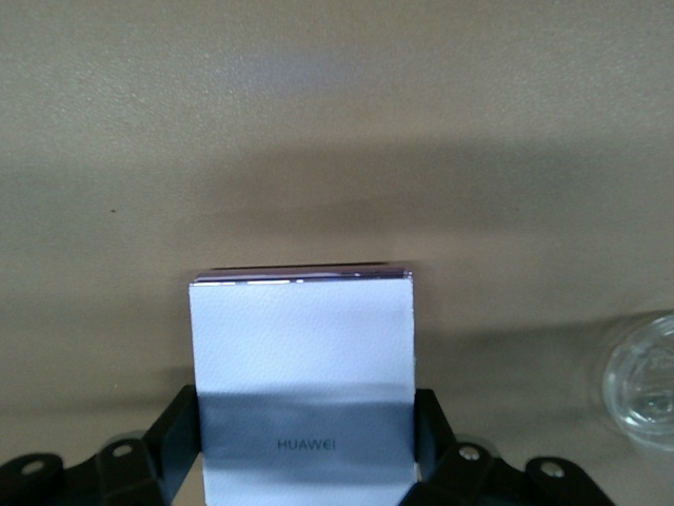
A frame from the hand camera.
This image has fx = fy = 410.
> Work out how far the pale lavender slab at (303, 380) is from the camera's viewpoint. In cm, please. Format: JSON
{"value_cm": 13.3}
